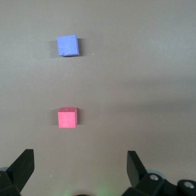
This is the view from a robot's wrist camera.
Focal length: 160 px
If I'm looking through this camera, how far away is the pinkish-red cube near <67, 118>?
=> 21.6 inches
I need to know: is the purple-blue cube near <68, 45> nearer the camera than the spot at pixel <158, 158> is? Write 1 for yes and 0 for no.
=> 1
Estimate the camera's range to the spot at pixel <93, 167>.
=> 25.8 inches
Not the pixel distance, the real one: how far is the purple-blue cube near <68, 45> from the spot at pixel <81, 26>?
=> 3.8 inches
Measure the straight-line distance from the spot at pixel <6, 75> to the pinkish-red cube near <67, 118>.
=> 11.0 inches
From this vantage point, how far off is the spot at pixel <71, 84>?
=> 22.9 inches
